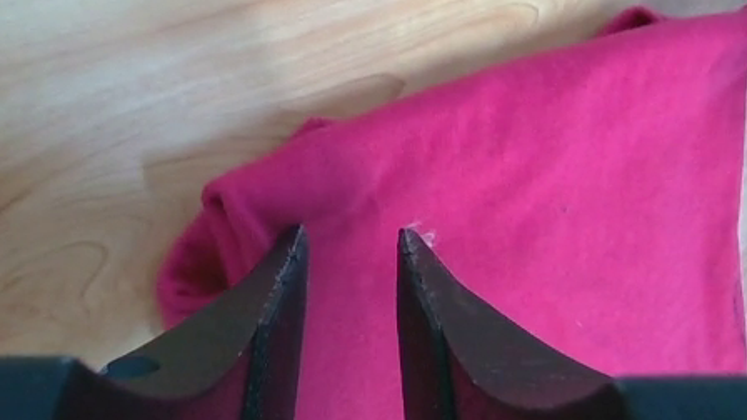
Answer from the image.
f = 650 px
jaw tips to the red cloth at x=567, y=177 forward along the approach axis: 50 mm
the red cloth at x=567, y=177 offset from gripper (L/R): 69 mm right
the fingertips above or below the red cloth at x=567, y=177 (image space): below
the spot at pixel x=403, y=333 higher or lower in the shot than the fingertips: lower
